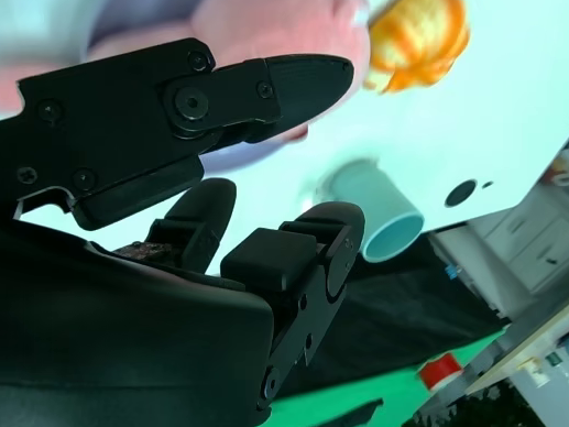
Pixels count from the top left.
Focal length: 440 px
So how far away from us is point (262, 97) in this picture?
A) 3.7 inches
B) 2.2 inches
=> A
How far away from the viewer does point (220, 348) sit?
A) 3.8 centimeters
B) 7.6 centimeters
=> B
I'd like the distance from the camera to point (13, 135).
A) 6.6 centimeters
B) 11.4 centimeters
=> A
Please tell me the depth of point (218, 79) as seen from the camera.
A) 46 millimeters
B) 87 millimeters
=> B
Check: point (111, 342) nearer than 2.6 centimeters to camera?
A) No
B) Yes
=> A
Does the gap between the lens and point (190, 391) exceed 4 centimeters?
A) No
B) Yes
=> B
